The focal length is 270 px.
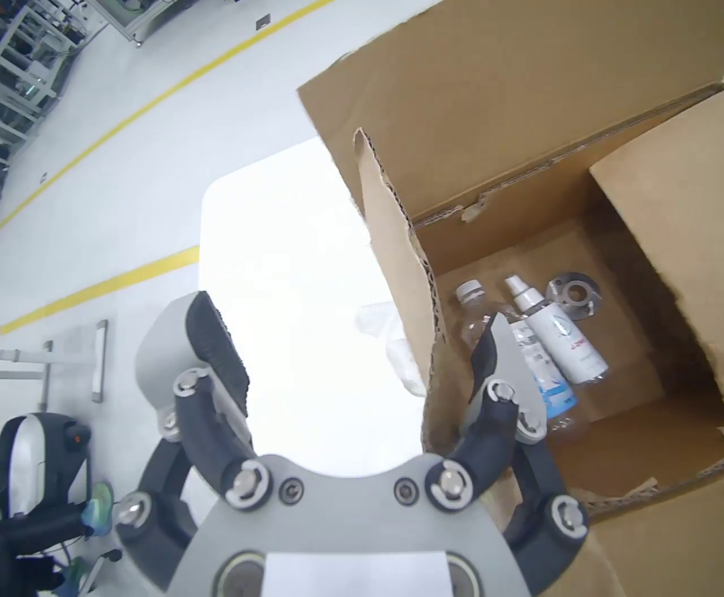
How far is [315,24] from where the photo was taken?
149.7 cm

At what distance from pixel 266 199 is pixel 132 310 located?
1517 millimetres

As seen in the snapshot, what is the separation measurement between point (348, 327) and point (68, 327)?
7.652 ft

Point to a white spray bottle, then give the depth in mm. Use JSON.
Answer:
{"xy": [565, 340], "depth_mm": 265}

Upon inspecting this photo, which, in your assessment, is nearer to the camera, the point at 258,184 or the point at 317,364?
the point at 317,364

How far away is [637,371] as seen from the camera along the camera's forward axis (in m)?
0.271

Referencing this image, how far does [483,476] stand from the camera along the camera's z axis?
0.206 feet

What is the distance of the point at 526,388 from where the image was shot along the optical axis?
0.085 metres

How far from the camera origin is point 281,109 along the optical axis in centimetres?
143.3

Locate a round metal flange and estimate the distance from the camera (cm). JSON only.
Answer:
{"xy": [573, 294], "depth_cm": 29.9}

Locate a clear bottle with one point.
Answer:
[557,393]

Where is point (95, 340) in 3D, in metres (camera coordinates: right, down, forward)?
(-1.580, 0.241, 1.570)

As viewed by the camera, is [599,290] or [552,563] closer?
[552,563]

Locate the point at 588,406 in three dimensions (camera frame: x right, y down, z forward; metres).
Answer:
(0.257, 0.116, 0.280)

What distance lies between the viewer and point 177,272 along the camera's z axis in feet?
4.747

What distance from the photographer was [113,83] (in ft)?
7.586

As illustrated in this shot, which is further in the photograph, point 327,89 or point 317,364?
point 317,364

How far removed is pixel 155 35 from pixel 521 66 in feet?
11.897

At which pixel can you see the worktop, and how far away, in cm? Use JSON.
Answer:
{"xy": [272, 226], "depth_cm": 48.8}

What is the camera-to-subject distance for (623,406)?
0.269 meters

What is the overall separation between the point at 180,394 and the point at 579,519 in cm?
10.7
